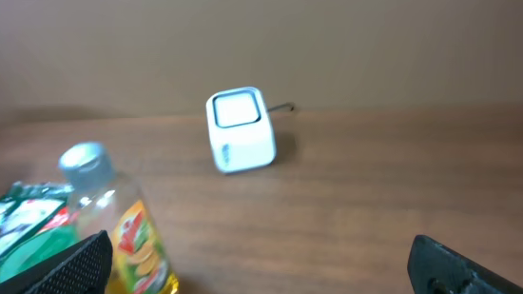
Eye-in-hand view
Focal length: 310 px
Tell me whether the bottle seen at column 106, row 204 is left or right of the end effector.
left
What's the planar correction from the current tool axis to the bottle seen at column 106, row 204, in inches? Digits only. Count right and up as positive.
[-4.4, -2.6]
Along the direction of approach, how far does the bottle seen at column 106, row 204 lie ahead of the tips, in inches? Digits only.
4.3
